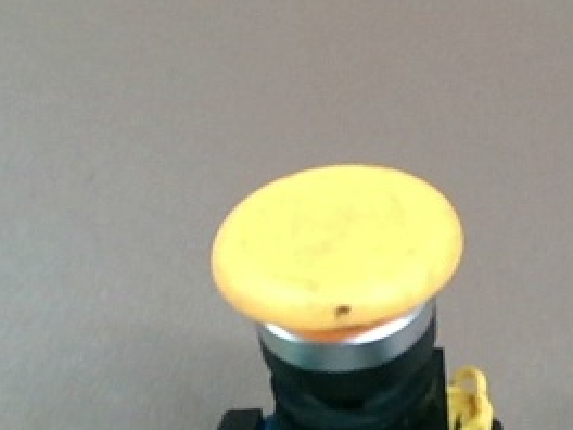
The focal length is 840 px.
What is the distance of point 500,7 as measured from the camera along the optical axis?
263 mm

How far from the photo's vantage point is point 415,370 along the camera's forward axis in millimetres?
131

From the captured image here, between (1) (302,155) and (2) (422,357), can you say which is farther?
(1) (302,155)

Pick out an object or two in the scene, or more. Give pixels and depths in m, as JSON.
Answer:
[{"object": "cap", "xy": [339, 242], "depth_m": 0.121}]

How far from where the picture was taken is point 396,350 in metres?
0.124

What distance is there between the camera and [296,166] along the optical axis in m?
0.256

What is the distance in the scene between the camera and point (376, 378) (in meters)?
0.126

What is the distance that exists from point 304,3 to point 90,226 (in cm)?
9.8

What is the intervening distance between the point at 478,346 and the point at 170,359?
0.279 ft

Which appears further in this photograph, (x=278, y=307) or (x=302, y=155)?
(x=302, y=155)

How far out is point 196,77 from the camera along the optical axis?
27.4 cm

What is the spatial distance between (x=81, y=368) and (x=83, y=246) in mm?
36

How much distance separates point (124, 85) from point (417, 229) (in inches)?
6.92

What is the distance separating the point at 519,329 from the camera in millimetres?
225

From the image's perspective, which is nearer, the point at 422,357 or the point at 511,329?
the point at 422,357

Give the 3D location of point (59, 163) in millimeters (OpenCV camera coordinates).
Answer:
(-68, -16, 271)

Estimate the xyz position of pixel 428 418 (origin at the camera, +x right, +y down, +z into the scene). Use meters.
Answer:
(0.024, 0.034, 0.139)

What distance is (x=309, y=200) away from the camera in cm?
13.0
